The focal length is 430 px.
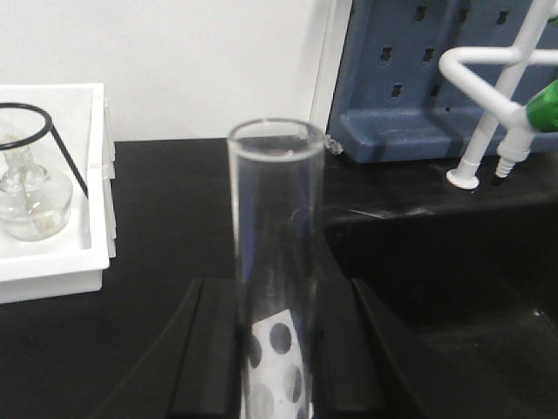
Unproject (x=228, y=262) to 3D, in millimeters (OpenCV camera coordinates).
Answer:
(-51, 66, 456)

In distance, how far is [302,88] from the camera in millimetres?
642

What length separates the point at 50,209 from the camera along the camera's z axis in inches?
16.87

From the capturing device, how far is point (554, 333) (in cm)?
75.4

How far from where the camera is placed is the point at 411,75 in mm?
644

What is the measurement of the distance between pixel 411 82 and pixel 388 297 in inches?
12.80

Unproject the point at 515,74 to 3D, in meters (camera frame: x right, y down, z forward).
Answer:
(0.286, -0.151, 0.522)

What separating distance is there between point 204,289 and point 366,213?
465 millimetres

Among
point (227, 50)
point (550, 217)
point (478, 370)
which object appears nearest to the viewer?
point (227, 50)

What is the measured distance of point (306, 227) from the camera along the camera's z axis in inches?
3.70

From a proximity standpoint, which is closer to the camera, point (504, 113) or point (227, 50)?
point (504, 113)

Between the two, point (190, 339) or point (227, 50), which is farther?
point (227, 50)

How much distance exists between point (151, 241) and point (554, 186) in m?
0.59

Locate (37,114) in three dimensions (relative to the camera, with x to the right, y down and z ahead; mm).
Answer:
(-227, -81, 413)

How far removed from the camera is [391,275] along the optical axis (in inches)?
24.47

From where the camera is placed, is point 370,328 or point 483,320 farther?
point 483,320

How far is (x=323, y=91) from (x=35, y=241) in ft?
1.39

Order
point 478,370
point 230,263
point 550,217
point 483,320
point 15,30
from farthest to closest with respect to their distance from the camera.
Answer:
point 483,320 > point 478,370 > point 550,217 > point 15,30 > point 230,263

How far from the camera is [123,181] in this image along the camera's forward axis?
54.2 cm

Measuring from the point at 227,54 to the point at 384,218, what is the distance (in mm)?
301

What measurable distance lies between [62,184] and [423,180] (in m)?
0.47

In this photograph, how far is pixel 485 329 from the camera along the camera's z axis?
2.455ft

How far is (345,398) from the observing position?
76 millimetres
